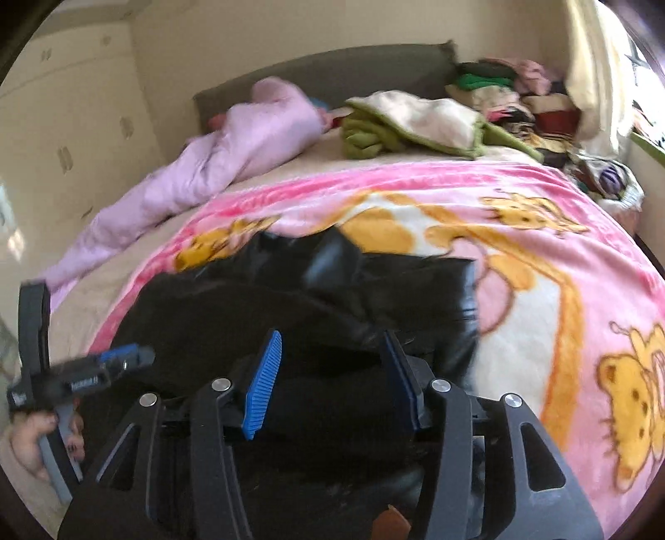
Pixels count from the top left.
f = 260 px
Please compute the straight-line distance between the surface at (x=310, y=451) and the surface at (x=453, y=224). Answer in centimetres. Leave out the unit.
35.6
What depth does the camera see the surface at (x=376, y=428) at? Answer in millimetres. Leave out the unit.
136
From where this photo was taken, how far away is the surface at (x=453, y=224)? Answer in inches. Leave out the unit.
14.1
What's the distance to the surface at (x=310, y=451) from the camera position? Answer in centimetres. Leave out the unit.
14.7
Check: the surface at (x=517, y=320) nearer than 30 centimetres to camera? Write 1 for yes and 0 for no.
1
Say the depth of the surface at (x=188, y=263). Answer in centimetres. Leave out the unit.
42.8
